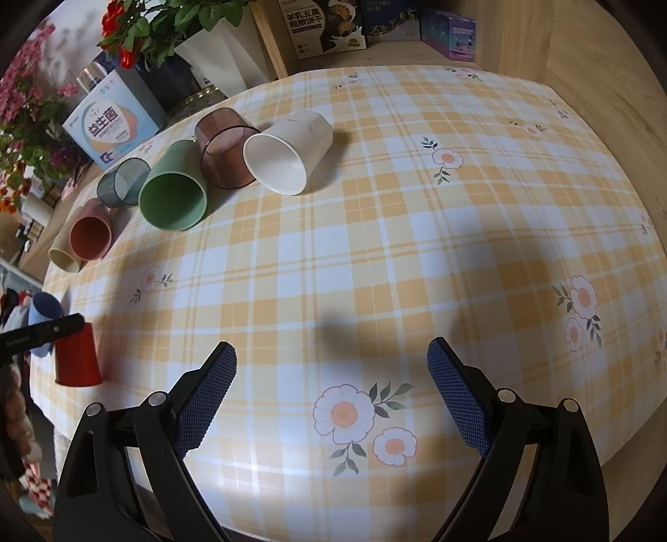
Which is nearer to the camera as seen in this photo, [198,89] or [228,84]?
[228,84]

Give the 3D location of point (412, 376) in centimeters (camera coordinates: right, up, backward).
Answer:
(5.2, -6.2, -14.7)

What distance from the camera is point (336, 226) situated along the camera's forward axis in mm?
204

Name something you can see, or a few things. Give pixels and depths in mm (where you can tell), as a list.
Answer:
- red cup (77, 359)
- carton (113, 125)
- blue cup (44, 313)
- printed flower (344, 413): 147 mm

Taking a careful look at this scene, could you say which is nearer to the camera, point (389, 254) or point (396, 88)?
point (389, 254)

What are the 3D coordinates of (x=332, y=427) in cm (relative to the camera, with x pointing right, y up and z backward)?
(0.2, -9.6, -14.4)

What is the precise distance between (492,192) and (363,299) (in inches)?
5.98

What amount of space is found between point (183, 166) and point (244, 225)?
3.32 inches

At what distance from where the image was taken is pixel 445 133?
229 mm

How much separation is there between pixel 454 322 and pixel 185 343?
208 millimetres

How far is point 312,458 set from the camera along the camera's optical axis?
13.7 cm

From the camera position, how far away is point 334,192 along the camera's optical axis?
21.9 cm

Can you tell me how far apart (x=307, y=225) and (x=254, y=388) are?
0.438 ft

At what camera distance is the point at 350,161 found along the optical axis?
23.2cm

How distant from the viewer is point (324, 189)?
0.223 metres

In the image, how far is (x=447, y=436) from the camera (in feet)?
0.411

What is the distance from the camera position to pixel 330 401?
152mm

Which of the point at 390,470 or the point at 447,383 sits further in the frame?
the point at 390,470
